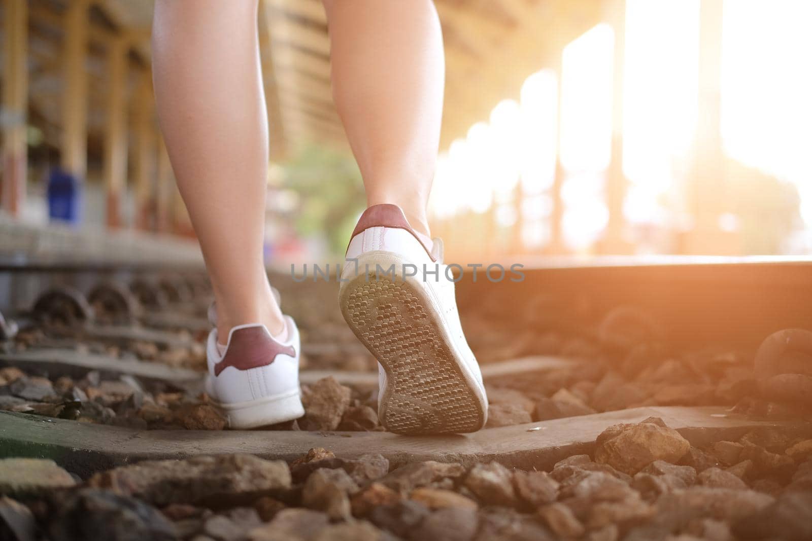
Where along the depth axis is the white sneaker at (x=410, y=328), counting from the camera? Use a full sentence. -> The range from the camera to the white sneaker at (x=410, y=328) is 68.5 cm.
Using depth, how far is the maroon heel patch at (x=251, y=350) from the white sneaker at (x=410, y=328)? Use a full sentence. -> In the real scene, the maroon heel patch at (x=251, y=350) and the white sneaker at (x=410, y=328) are separated by 13.8 cm, point to point.
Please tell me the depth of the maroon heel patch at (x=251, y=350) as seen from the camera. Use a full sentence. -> From where the picture was taken, the maroon heel patch at (x=251, y=350) is about 72.2 cm away.
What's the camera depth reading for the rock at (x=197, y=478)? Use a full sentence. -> The camera is separated from the rock at (x=197, y=478) by 64.1 cm.
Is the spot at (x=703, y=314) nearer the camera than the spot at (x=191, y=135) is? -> no
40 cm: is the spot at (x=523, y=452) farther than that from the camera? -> yes
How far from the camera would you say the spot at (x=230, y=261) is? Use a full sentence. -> The camera is separated from the spot at (x=230, y=261) by 71.7 cm.
